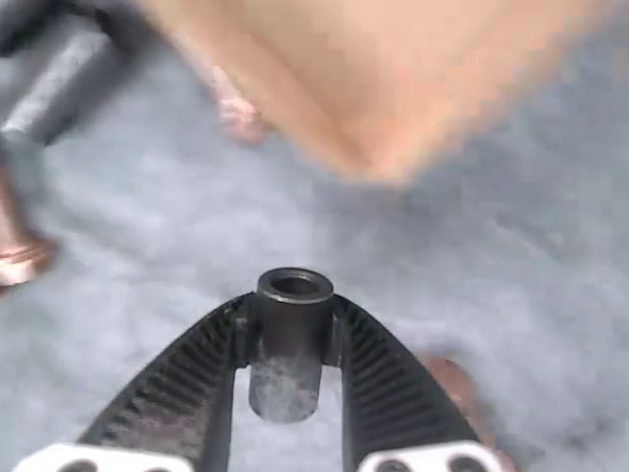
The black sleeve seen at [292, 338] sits 11.3 centimeters from the camera.
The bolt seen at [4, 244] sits 15.7 centimeters from the camera.
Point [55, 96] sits 13.6 centimeters from the camera.
